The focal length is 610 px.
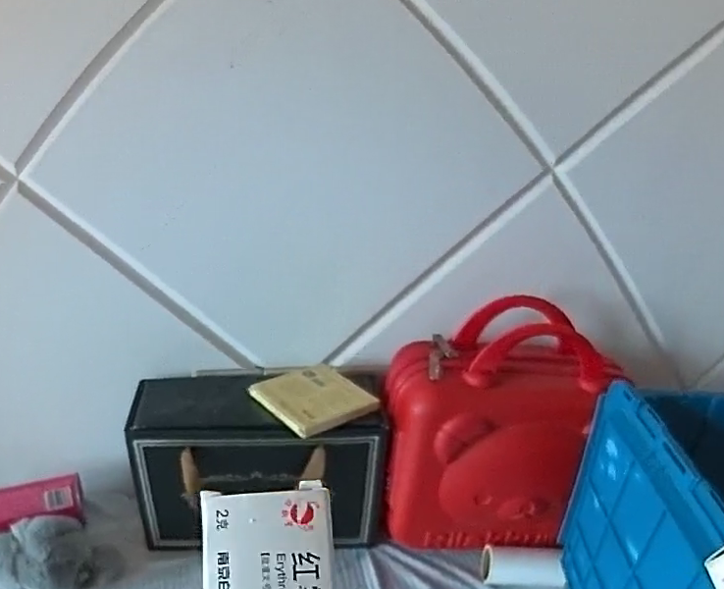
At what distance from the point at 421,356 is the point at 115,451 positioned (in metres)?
0.427

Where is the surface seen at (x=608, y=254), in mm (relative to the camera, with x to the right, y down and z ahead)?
(321, -67, 752)

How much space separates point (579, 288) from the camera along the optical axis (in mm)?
764

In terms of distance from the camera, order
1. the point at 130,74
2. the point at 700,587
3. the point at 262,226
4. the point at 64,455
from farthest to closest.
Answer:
1. the point at 64,455
2. the point at 262,226
3. the point at 130,74
4. the point at 700,587

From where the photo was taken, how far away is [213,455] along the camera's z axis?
615mm

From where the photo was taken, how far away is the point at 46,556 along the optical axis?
564 mm

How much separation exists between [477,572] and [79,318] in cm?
57.3

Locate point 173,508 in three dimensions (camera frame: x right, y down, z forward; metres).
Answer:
(-0.217, 0.242, 0.642)

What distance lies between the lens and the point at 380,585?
645 millimetres

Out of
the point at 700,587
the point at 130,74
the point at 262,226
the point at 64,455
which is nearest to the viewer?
the point at 700,587

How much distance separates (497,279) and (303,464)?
0.327 metres

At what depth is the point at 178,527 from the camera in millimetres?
653

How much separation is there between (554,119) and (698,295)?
0.347m

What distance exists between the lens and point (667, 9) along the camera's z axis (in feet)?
2.077

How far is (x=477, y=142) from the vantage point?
2.210ft

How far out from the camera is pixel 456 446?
615mm

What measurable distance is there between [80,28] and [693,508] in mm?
700

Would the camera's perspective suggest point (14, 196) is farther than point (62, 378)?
No

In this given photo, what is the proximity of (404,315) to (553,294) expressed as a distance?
19.9cm

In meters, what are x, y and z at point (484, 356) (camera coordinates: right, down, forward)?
(0.127, 0.061, 0.623)

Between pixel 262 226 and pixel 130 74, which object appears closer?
pixel 130 74

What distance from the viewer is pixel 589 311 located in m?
0.779
